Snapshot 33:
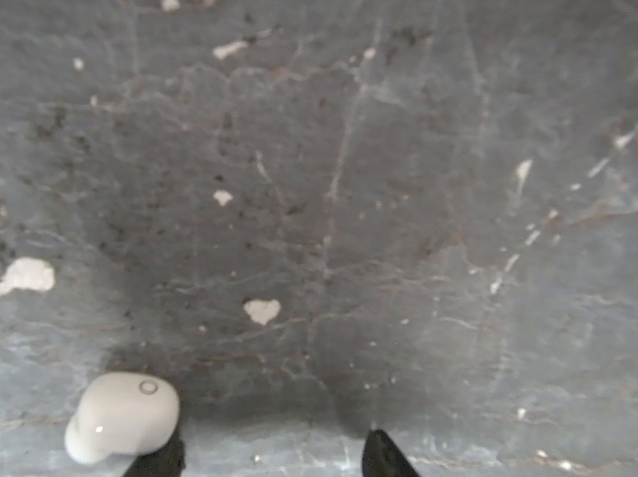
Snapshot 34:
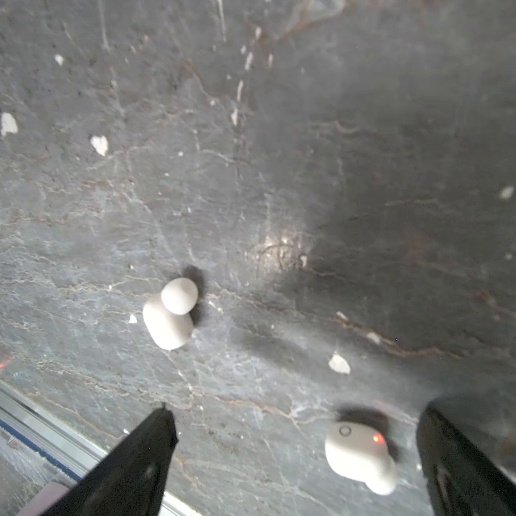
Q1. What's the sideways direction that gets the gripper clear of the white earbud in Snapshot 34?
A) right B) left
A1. B

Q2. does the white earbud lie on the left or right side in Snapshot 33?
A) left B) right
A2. A

